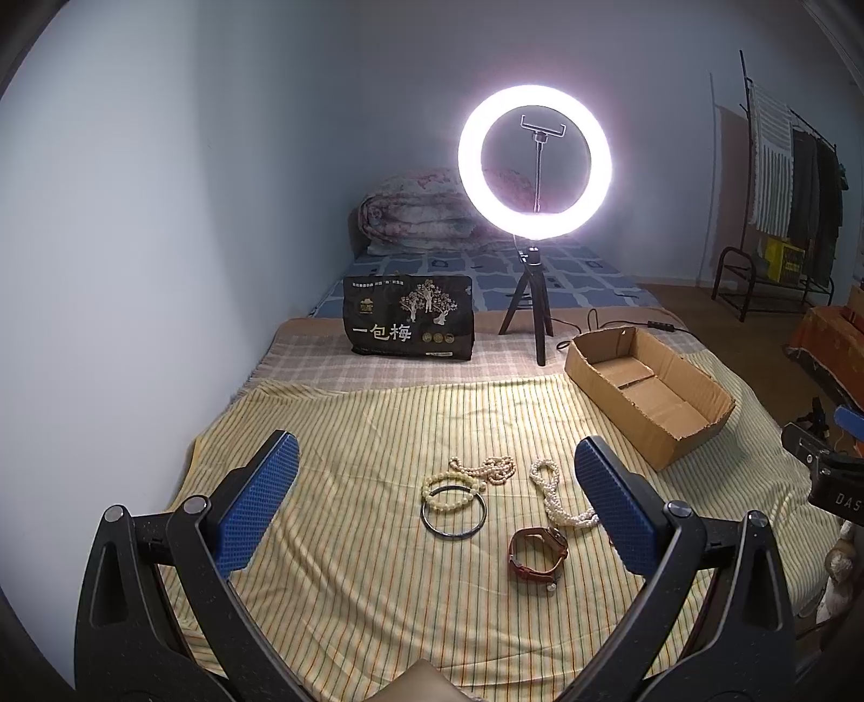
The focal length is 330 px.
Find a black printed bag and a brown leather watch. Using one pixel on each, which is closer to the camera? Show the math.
Black printed bag: at (410, 323), depth ≈ 58.4 cm
Brown leather watch: at (537, 554), depth ≈ 27.4 cm
Depths: 27.4 < 58.4
Closer: brown leather watch
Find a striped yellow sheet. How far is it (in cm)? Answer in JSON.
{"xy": [350, 432], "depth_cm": 44.2}
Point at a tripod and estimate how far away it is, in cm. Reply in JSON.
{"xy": [534, 259], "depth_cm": 55.0}
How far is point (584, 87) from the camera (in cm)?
125.8
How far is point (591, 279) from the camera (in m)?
0.99
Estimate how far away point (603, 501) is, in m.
0.08
